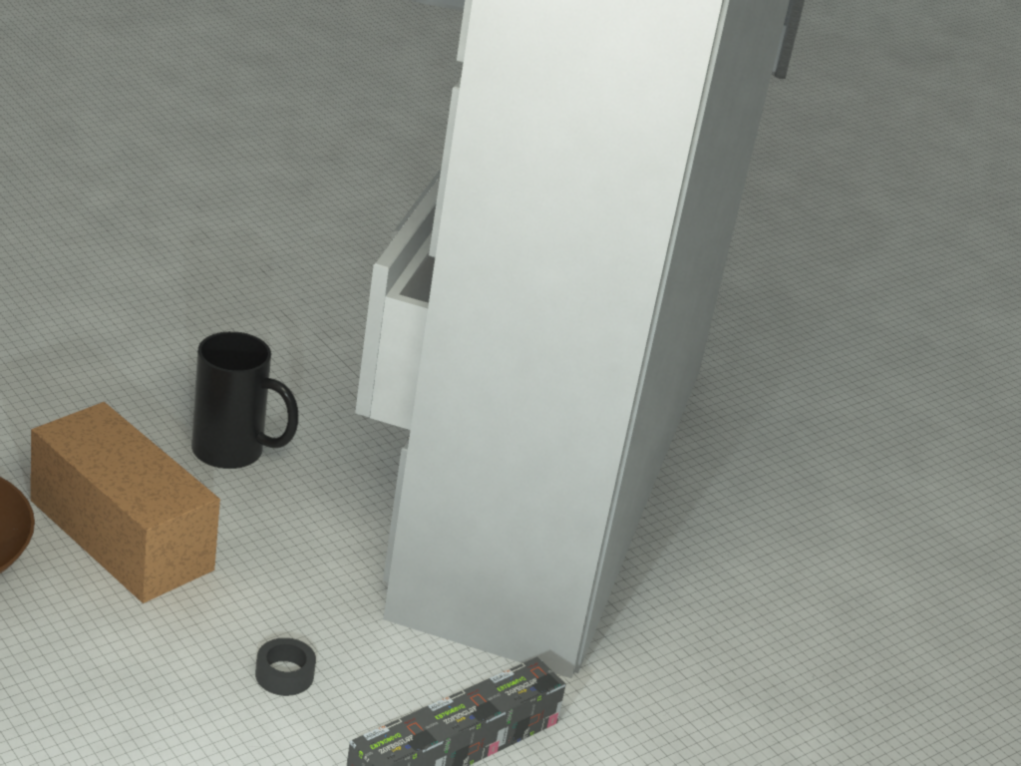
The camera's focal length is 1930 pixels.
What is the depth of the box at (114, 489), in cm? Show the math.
True size ~ 18.8 cm
Opposite edges: (43, 424), (205, 573)
Size in the image = sqrt((205 - 43)**2 + (573 - 424)**2) = 220 px
Distance = focal length * true size / size in the image = 1930 * 18.8 / 220 = 164.9 cm
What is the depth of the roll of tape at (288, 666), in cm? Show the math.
True size ~ 4.6 cm
Opposite edges: (257, 663), (314, 669)
Size in the image = sqrt((314 - 257)**2 + (669 - 663)**2) = 57 px
Distance = focal length * true size / size in the image = 1930 * 4.6 / 57 = 155.8 cm
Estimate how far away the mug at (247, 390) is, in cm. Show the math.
True size ~ 12.1 cm
Opposite edges: (242, 467), (251, 335)
Size in the image = sqrt((251 - 242)**2 + (467 - 335)**2) = 132 px
Distance = focal length * true size / size in the image = 1930 * 12.1 / 132 = 176.9 cm
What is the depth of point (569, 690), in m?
1.582
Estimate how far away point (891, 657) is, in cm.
167.6
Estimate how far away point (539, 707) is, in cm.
151.7
